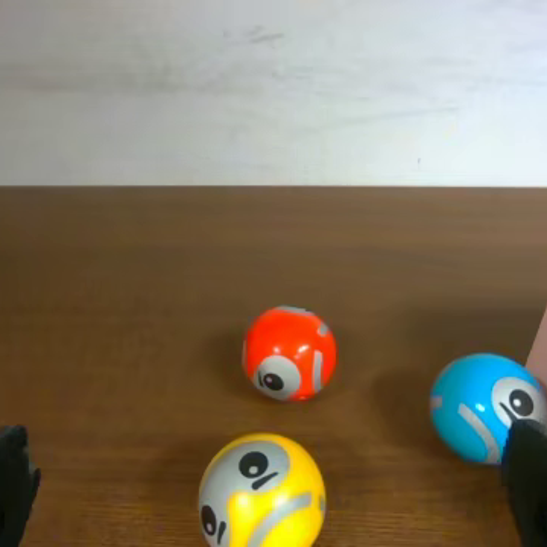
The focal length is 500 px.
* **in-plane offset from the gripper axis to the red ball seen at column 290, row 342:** 1.0 centimeters right / 9.2 centimeters down.
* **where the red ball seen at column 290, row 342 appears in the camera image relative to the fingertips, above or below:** Above.
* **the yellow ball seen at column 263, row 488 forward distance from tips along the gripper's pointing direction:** 7.3 centimeters.
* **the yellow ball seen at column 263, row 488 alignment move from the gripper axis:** 0.4 centimeters left / 9.6 centimeters down.
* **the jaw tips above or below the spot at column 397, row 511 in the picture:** Above.
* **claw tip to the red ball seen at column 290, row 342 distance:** 19.6 centimeters.
